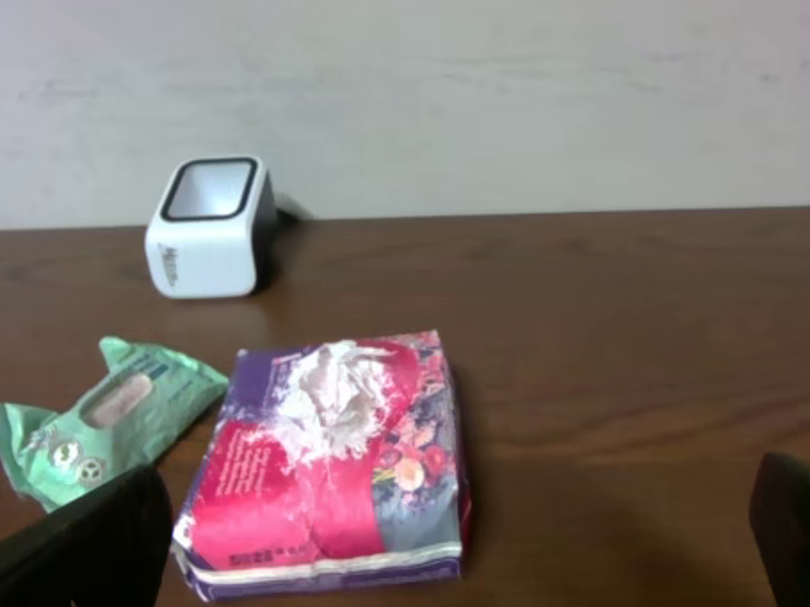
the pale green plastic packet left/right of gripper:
Left.
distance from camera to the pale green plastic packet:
11 in.
